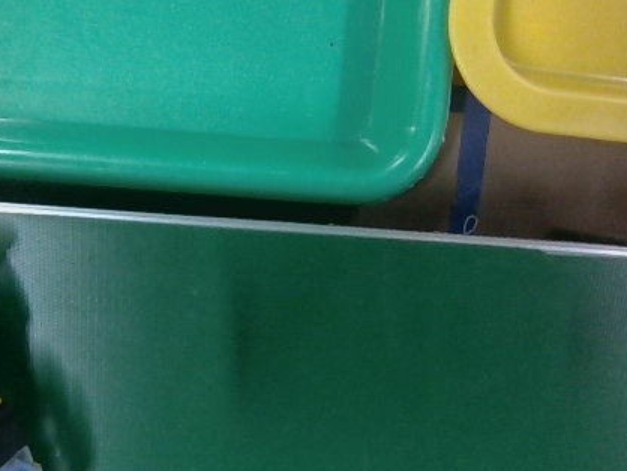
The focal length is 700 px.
How far into the scene is pixel (186, 414), counting from the camera?
192 mm.

How far into the scene is pixel (186, 344), counting from the camera?
190 mm.

How far into the scene is pixel (566, 24), counting from the camera?
261 mm.

How far into the scene is pixel (245, 446), counting from the camera?
194 mm.

How far into the scene is pixel (249, 186), counting from the camera?
233 mm.

